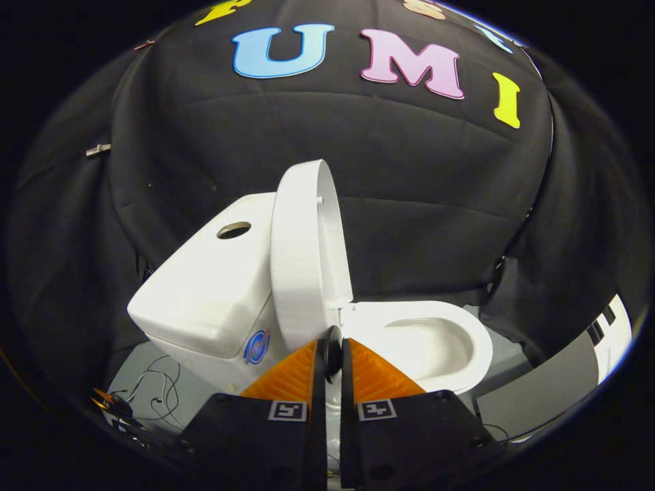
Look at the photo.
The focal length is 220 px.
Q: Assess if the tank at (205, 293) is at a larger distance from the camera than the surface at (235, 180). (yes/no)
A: No.
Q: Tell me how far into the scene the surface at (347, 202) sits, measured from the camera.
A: Roughly 71.3 cm from the viewpoint.
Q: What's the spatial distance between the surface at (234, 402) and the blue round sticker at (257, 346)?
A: Best guess: 12.5 cm.
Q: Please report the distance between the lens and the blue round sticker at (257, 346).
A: 17.5 cm, roughly.
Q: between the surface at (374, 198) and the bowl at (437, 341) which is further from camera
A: My answer is the surface at (374, 198).
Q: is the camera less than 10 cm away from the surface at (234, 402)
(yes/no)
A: Yes.
